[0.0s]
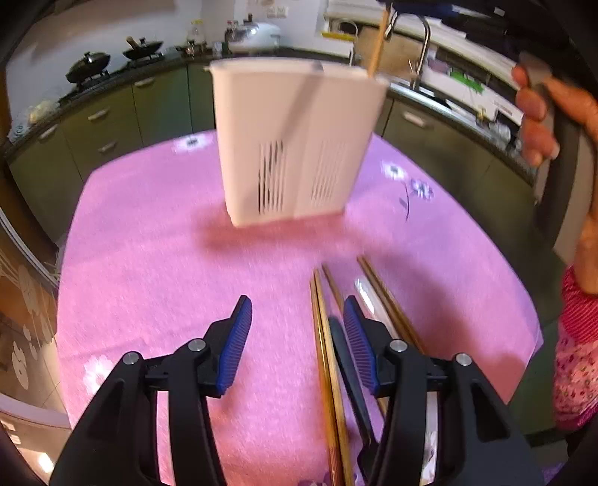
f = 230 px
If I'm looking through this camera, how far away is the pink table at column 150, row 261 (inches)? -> 7.7 inches
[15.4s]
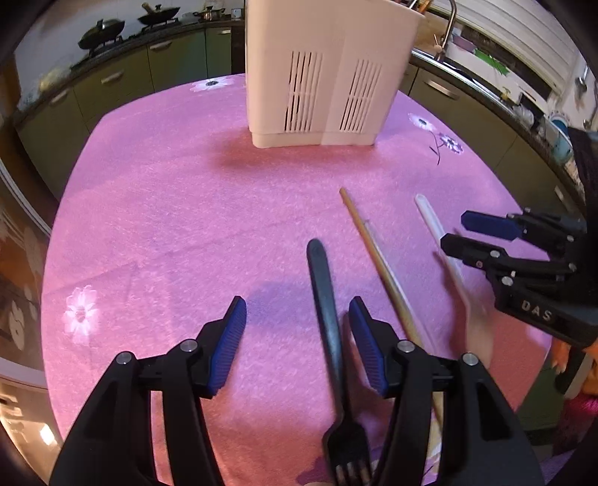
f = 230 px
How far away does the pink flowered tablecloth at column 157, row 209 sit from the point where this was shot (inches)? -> 6.1 inches
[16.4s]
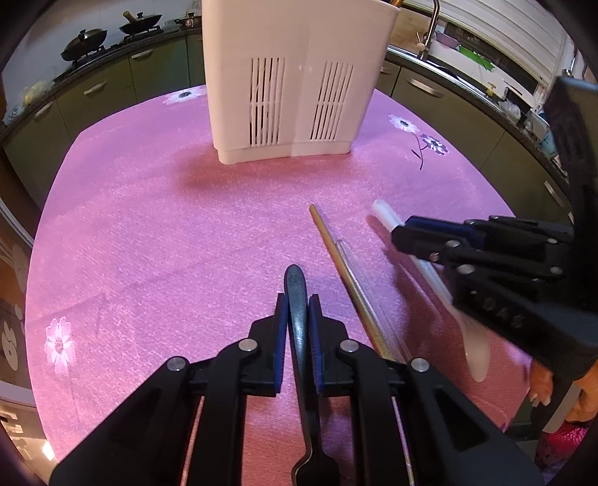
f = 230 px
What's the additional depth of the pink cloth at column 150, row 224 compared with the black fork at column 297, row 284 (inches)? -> 0.8 inches
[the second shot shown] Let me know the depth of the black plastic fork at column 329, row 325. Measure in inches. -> 4.9 inches
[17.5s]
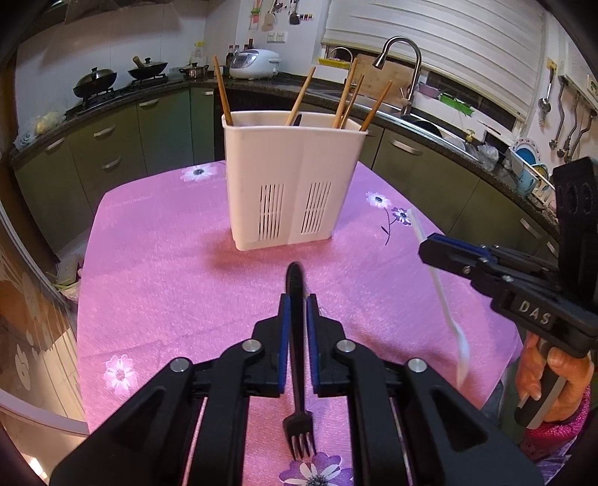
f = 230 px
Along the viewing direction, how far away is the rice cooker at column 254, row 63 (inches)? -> 40.4 inches
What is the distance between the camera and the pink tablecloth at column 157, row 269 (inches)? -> 9.6 inches
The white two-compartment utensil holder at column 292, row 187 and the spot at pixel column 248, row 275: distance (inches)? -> 4.4 inches
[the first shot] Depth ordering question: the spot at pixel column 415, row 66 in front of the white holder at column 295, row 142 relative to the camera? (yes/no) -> no
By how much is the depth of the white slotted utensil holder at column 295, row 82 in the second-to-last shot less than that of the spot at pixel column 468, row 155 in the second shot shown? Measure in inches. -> 5.2 inches
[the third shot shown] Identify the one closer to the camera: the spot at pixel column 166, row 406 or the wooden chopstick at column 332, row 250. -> the spot at pixel column 166, row 406
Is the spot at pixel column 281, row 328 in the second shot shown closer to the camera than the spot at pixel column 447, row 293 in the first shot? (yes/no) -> yes
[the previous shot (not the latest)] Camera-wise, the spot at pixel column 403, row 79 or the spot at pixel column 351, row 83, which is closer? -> the spot at pixel column 351, row 83
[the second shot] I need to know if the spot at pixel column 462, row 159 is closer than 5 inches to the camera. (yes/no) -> no
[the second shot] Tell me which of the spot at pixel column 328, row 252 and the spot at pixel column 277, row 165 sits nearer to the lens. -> the spot at pixel column 328, row 252
